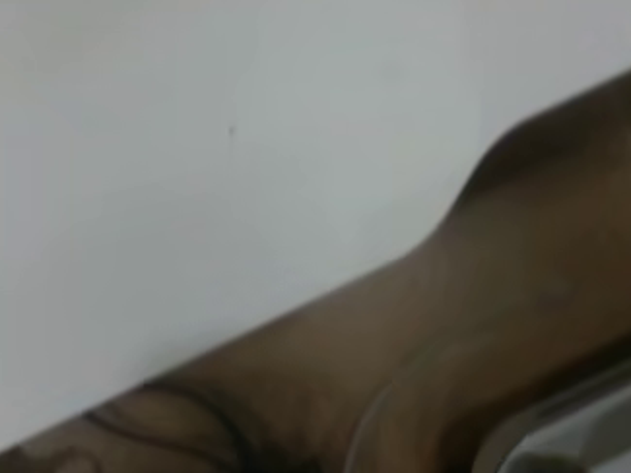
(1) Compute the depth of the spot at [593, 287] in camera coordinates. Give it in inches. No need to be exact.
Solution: 48 inches
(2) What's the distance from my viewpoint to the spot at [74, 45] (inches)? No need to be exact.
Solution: 16 inches
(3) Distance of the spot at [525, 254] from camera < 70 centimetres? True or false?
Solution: False
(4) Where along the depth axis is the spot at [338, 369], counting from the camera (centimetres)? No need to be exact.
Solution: 117 centimetres
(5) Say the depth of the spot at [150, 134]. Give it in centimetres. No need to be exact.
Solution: 42 centimetres
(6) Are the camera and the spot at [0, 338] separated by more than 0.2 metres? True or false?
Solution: True
